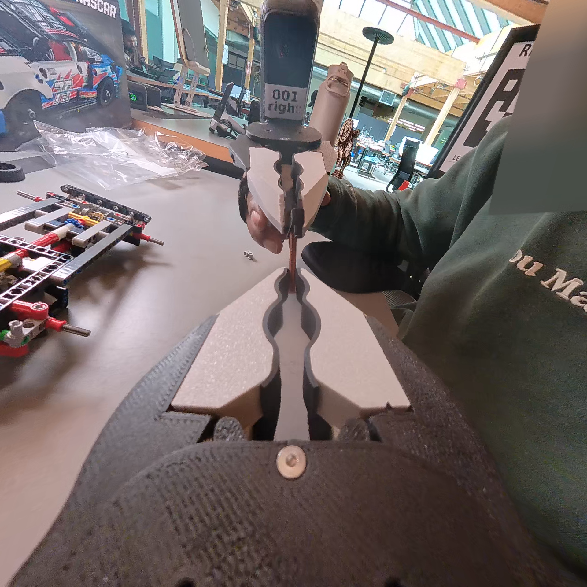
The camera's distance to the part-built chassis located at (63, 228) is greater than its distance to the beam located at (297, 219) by 5.9 cm.
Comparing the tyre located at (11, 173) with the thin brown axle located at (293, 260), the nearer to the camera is the thin brown axle.
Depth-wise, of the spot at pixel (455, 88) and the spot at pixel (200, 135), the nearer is the spot at pixel (200, 135).
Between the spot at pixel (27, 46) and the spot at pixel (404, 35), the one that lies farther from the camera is the spot at pixel (404, 35).
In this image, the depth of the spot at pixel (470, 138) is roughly 60.8 cm.
